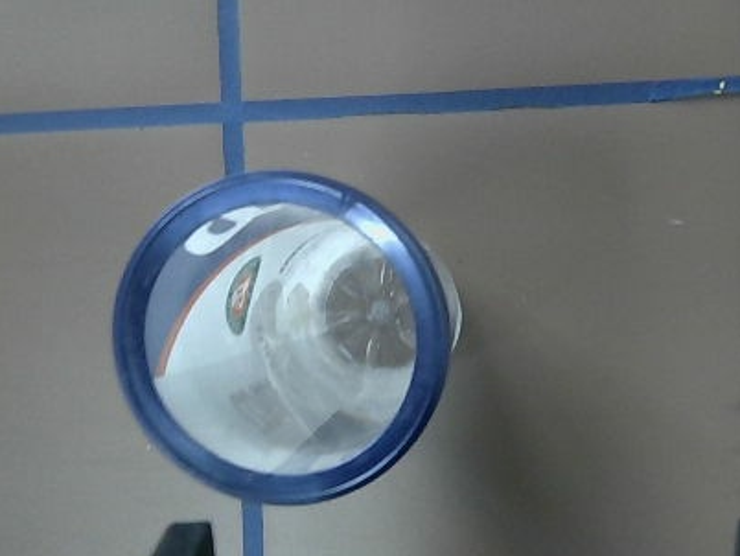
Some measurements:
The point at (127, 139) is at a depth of 41.8cm.
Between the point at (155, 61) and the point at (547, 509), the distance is 27.9cm.
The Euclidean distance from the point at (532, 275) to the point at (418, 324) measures 21.1cm.
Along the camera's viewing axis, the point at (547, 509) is 39.2cm out.
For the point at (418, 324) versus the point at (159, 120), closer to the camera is the point at (418, 324).
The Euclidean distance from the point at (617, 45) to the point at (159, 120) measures 21.4cm.
